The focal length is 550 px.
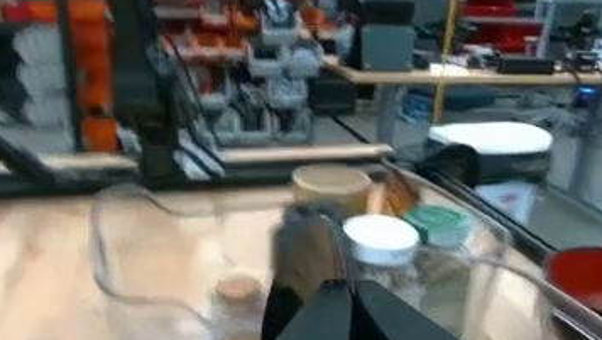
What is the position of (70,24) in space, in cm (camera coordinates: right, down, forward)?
(-101.9, -63.8, 244.0)

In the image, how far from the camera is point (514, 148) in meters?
1.911

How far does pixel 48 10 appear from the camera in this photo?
2.462 m

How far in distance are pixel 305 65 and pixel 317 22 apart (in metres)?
0.195

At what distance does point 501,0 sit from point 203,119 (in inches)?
161.75

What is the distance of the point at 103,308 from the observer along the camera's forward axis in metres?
0.444

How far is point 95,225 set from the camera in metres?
0.595

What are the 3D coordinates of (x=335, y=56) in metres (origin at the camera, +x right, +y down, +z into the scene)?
(0.154, -0.504, 2.500)

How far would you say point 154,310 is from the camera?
444 millimetres

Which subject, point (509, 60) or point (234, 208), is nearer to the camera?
point (234, 208)

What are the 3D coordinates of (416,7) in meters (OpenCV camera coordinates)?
(0.510, -0.712, 2.472)

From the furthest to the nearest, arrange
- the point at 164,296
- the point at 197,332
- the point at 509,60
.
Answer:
1. the point at 509,60
2. the point at 164,296
3. the point at 197,332

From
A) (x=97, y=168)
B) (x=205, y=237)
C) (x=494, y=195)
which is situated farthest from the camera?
(x=494, y=195)

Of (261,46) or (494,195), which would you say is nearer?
(494,195)

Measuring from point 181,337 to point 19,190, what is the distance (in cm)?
36.5

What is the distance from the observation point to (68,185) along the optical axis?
26.31 inches

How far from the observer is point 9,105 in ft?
11.080

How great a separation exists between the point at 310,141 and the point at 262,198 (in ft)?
5.865

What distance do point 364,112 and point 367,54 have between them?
7.207 feet

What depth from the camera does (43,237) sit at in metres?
0.565

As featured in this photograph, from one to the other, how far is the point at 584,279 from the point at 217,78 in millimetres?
2052

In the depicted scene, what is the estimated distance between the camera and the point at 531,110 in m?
4.256

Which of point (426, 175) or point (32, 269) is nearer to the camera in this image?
point (32, 269)
